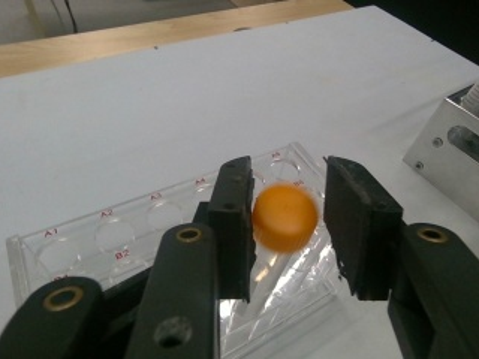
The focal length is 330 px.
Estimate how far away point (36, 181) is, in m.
0.241
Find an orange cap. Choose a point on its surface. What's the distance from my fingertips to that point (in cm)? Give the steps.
Where the fingertips would meet: pixel (285, 198), depth ≈ 11.2 cm
Orange cap: pixel (285, 208), depth ≈ 9.0 cm
Ahead = object depth - fingertip depth = 9.0 - 11.2 = -2.2 cm
Right of the fingertips ≈ -0.2 cm
Down from the fingertips ≈ 0.2 cm
Total distance = √(ahead² + right² + down²) = √((-2.2)² + (-0.2)² + 0.2²) = 2.2 cm
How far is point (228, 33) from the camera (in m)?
0.426
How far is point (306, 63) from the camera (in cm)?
40.2
